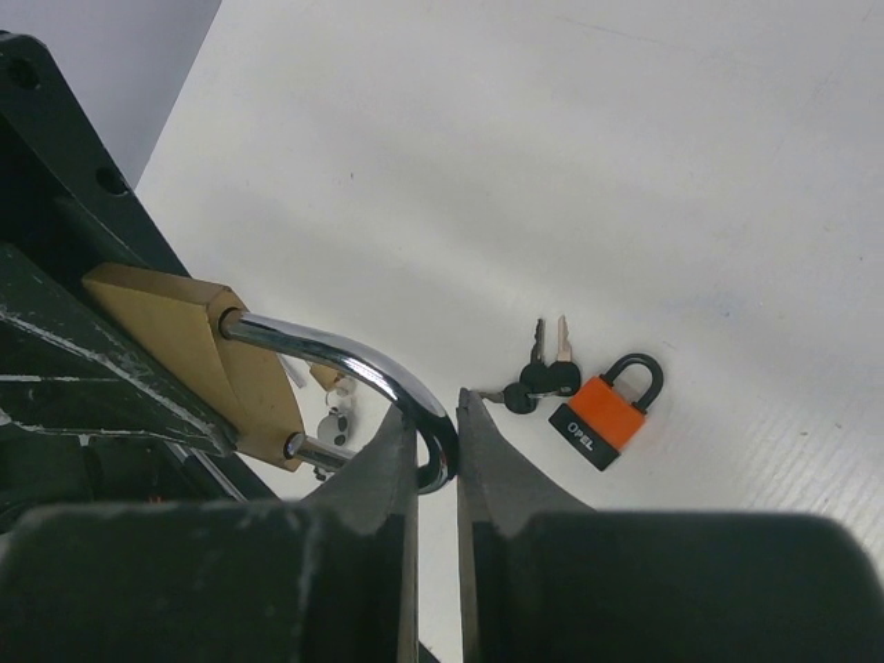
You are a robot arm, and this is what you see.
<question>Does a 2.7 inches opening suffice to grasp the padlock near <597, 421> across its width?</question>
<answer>Yes.</answer>
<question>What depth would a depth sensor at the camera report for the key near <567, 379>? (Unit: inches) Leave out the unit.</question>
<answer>13.9</answer>
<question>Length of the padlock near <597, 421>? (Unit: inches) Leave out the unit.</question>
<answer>2.8</answer>
